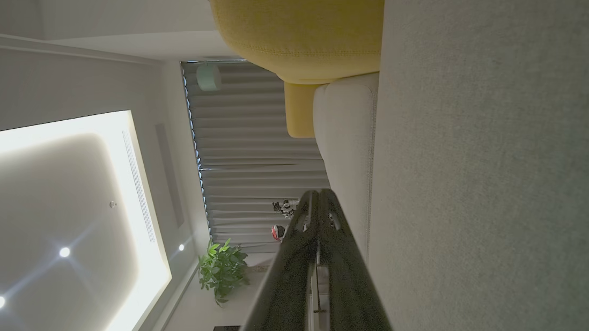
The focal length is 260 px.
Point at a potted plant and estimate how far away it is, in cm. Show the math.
Pixel: (222, 271)
Opposite edges: (202, 289), (241, 249)
Apparent size = √((241 − 202)² + (289 − 249)²) = 56 px
Physical size ≈ 75.8 cm
Depth = focal length × physical size ÷ apparent size = 260 × 75.8 ÷ 56 = 351.9 cm
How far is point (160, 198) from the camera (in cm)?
348.8
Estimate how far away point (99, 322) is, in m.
2.568
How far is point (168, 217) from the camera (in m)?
3.701
